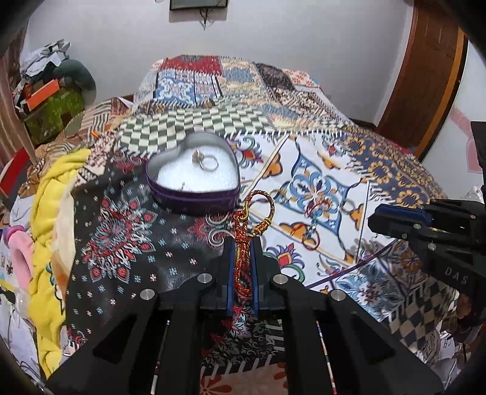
the purple heart-shaped tin box measured width (meters) = 0.093
the purple heart-shaped tin box z distance from camera (meters) = 0.165
